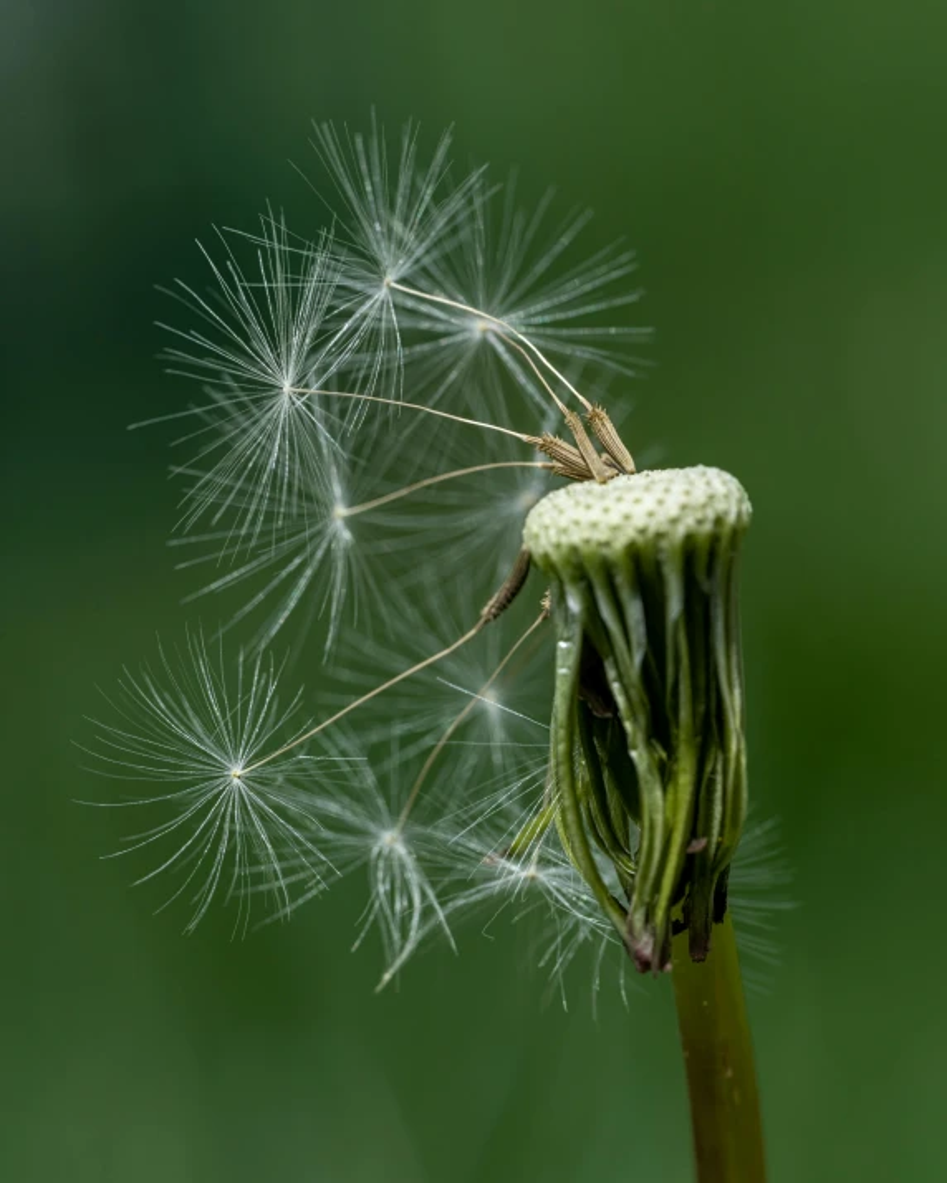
Operator: What is the real-world size of the bumpy green flower head at pixel (x=648, y=695) at its longest? Answer in a sentence.
Robot: Tip to tip, the bumpy green flower head at pixel (x=648, y=695) measures about 20 millimeters.
